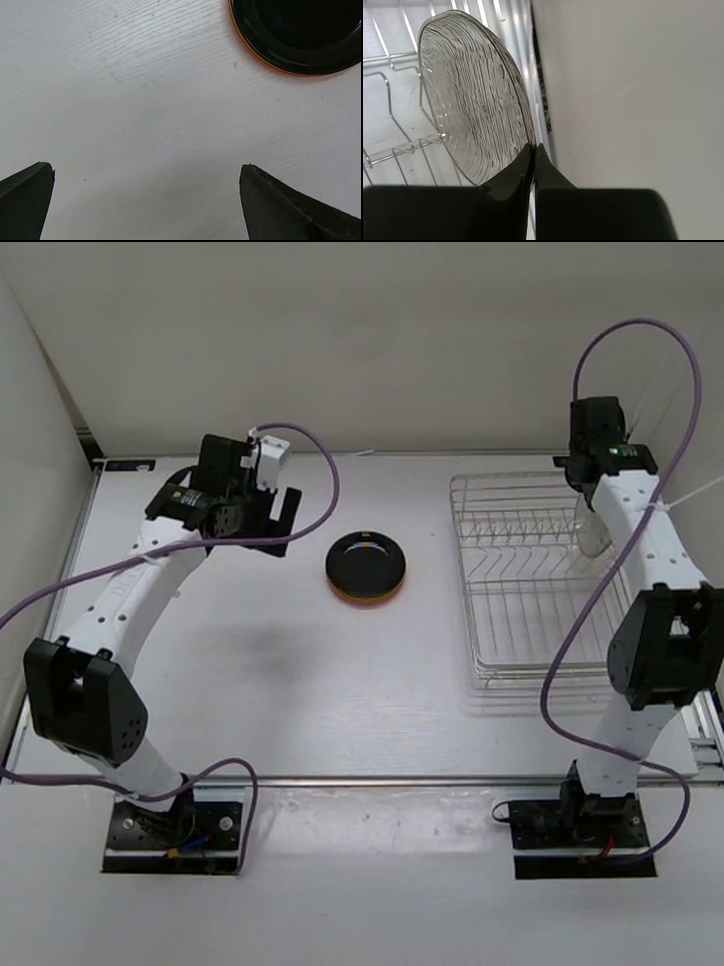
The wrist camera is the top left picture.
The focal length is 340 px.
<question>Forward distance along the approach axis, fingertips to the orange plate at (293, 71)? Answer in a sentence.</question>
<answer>The approach-axis offset between the TCP and the orange plate at (293, 71) is 15.4cm.</answer>
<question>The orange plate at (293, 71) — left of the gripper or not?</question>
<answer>No</answer>
